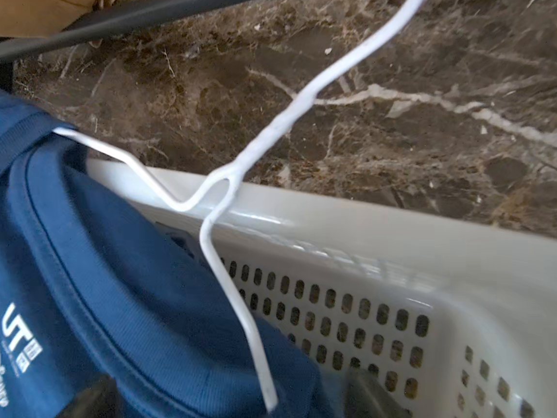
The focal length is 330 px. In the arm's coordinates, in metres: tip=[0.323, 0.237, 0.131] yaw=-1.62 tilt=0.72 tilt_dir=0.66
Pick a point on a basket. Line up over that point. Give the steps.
Basket: pixel (423, 236)
Where the gripper would land: (251, 372)
Gap right in the image ≈ 0.049 m
Gap up in the image ≈ 0.041 m
Image right, in the arm's axes = (cos(yaw), sin(yaw)) = (cos(-1.62), sin(-1.62)) = (-0.049, -0.999)
Image up, in the arm's axes = (-sin(yaw), cos(yaw)) = (0.999, -0.049)
Move = gap right × image right + gap up × image up = 0.049 × (-0.049, -0.999) + 0.041 × (0.999, -0.049) = (0.039, -0.051) m
Target = tip + move = (0.323, 0.237) + (0.039, -0.051) = (0.362, 0.186) m
Distance to move = √(0.039² + (-0.051)²) = 0.064 m
Lined up before the move (within 0.02 m)? 0.064 ≥ 0.02, so no
